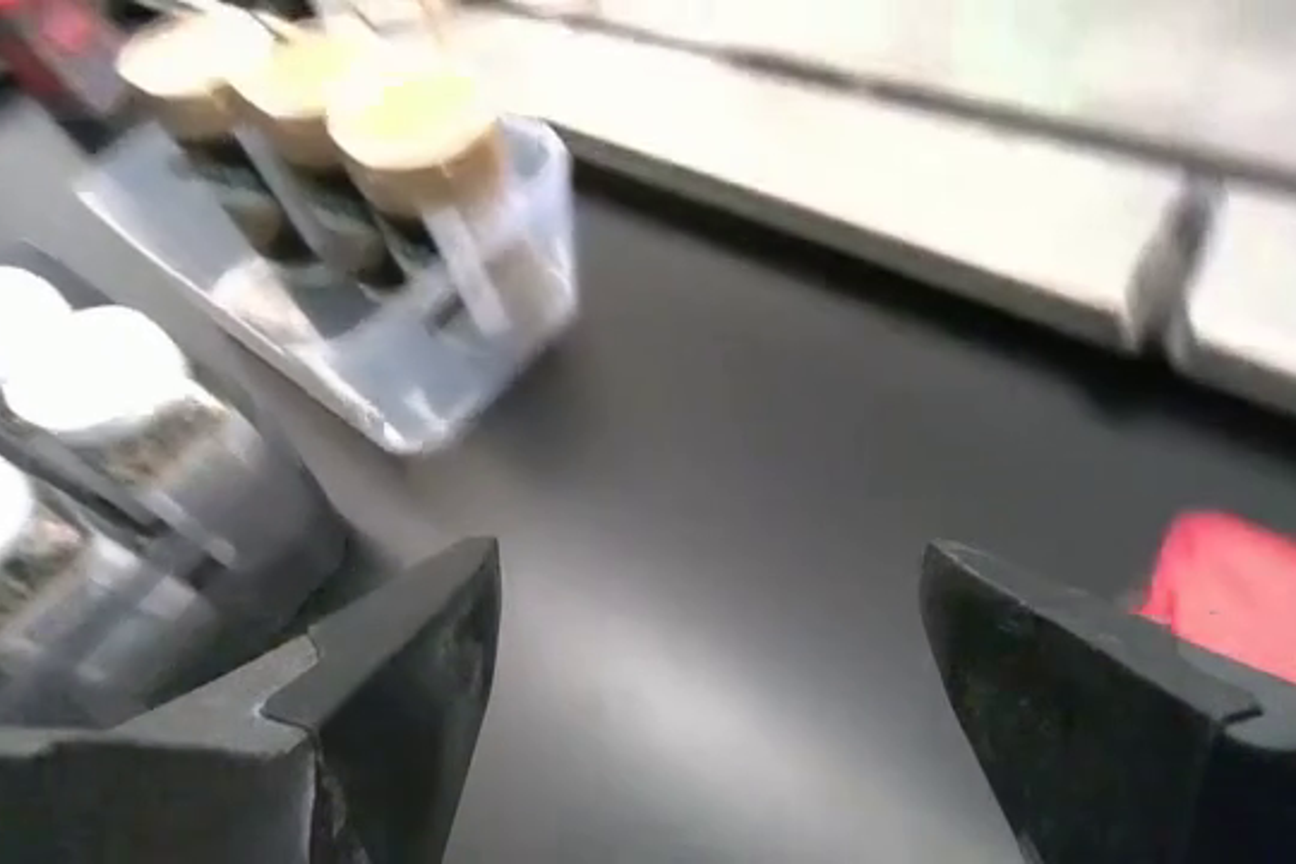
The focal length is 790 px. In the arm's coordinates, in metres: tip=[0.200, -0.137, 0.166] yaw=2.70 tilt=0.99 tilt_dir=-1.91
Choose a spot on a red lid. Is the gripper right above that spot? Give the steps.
Red lid: pixel (1254, 596)
Going straight down, the gripper lands at: (757, 819)
Offset right in the image: about 0.127 m
Offset up in the image: about 0.033 m
Image right, in the arm's axes = (cos(yaw), sin(yaw)) = (cos(2.70), sin(2.70)) = (-0.904, 0.427)
Image up, in the arm's axes = (-sin(yaw), cos(yaw)) = (-0.427, -0.904)
Move = offset right * image right + offset up * image up = 0.127 * (-0.904, 0.427) + 0.033 * (-0.427, -0.904) = (-0.129, 0.024) m
Target = tip + move = (0.200, -0.137) + (-0.129, 0.024) = (0.071, -0.113) m
Distance to move = sqrt((-0.129)^2 + 0.024^2) = 0.131 m
Lined up (within 0.02 m)? 0.131 >= 0.02, so no
